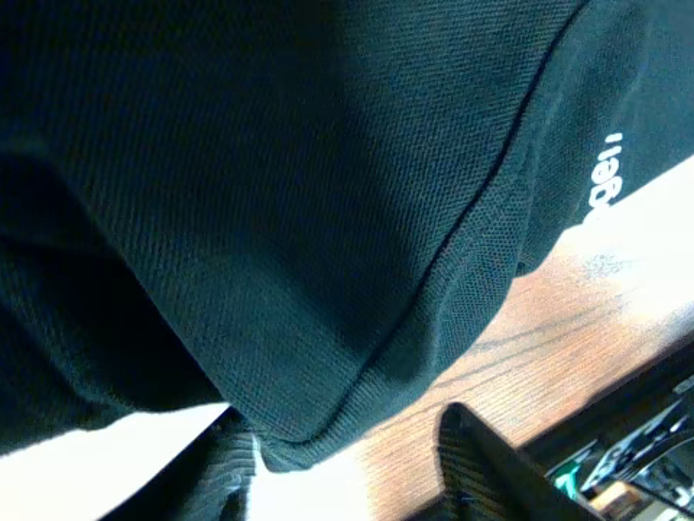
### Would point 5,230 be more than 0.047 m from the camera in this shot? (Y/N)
Y.

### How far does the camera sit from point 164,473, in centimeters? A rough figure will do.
It's about 6 cm away.

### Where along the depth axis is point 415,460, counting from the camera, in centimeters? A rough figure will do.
The depth is 22 cm.

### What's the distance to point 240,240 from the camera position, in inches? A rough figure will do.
3 in.

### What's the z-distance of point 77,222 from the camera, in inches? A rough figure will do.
Looks like 3 in.

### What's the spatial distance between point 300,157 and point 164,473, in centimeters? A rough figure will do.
~5 cm

